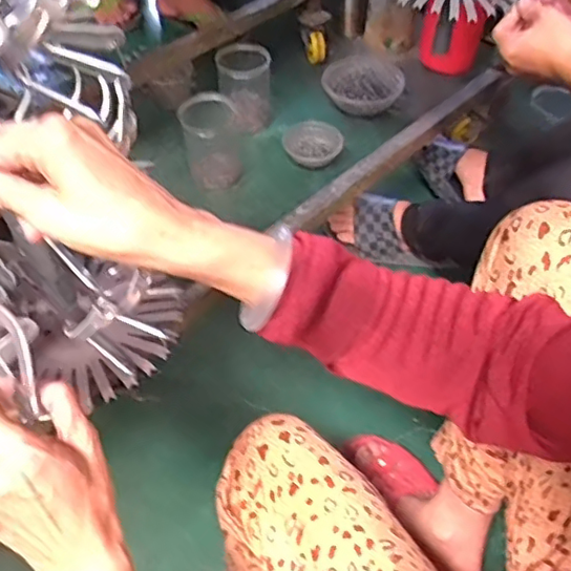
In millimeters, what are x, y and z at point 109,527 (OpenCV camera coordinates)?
(-105, 145, 361)

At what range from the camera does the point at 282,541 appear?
510 millimetres

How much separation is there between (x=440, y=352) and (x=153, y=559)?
52.1 centimetres

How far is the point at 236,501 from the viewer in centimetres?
55.2

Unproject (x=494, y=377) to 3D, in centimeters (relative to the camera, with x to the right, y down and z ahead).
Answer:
(12.5, 5.5, 35.2)

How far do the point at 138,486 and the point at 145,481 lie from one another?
0.042ft

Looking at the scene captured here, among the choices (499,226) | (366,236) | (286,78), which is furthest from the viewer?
(286,78)

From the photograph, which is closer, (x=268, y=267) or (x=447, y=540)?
(x=268, y=267)

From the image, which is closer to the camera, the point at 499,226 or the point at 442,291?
the point at 442,291

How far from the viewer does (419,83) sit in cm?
144.6

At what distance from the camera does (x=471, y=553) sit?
0.637 metres

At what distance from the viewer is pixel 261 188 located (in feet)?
3.872

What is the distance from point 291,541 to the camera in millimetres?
507

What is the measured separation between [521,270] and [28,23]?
1.340 ft

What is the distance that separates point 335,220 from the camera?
1046 mm

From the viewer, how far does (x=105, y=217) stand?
319 millimetres

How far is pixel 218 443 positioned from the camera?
0.859 m

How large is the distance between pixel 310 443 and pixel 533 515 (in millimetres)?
214

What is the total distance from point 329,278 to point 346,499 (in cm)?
26.6

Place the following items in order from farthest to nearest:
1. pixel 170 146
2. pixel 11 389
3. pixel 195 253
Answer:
1. pixel 170 146
2. pixel 11 389
3. pixel 195 253

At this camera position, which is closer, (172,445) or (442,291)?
(442,291)

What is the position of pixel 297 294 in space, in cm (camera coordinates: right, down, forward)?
(0.7, 0.6, 33.6)

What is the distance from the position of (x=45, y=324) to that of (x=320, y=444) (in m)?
0.292
